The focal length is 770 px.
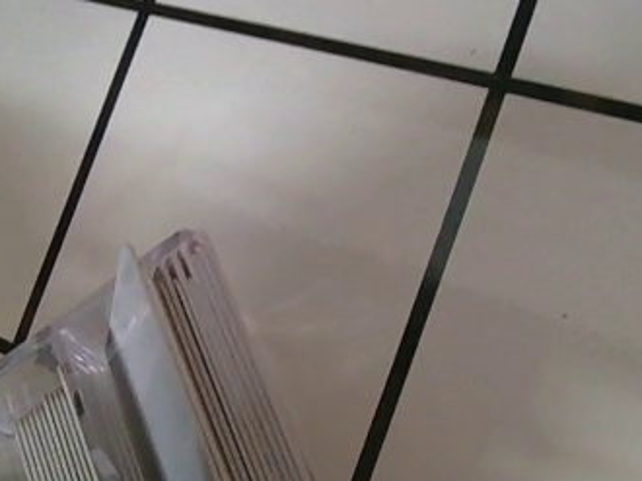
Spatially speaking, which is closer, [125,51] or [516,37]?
[516,37]

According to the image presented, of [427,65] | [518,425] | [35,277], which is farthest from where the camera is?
[35,277]

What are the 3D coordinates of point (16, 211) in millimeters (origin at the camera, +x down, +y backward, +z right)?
(-8, -212, -85)

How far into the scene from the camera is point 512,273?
0.541 ft

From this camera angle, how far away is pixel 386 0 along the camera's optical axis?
7.37 inches

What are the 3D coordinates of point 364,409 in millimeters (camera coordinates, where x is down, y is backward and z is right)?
(37, -169, 10)

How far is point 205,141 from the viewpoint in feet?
0.644

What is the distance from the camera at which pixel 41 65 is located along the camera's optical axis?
0.219 m

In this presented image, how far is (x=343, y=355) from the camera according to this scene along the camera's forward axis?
17.3cm

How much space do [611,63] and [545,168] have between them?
0.027m

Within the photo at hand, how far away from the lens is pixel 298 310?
17.9 centimetres

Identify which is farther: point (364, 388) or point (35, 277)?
point (35, 277)

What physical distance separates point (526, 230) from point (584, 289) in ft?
0.056

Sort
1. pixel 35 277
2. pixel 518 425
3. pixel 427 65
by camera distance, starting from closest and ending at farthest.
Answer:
pixel 518 425, pixel 427 65, pixel 35 277

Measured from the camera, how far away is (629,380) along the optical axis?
0.153 m

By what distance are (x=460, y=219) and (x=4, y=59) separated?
0.143 m

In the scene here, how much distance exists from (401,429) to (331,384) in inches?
0.73

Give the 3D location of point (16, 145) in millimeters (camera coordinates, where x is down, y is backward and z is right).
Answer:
(-27, -216, -87)

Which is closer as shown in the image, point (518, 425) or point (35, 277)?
point (518, 425)

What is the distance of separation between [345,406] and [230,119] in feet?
0.253

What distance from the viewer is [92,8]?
217mm

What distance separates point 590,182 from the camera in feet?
0.536

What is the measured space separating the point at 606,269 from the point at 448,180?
39 mm
